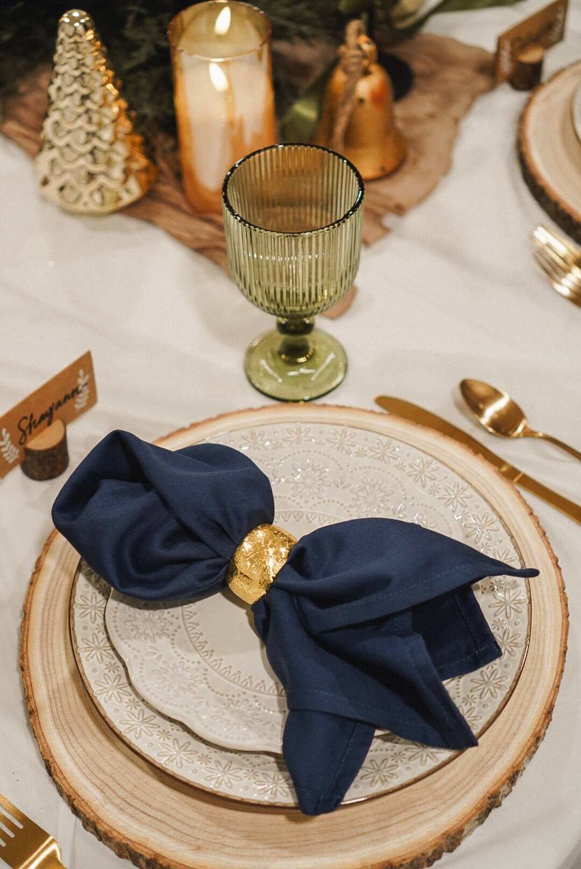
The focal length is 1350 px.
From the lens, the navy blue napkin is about 25.9in away.
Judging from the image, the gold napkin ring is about 1.6in long.
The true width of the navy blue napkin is 4.7in.
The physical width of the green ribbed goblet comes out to 3.1in.
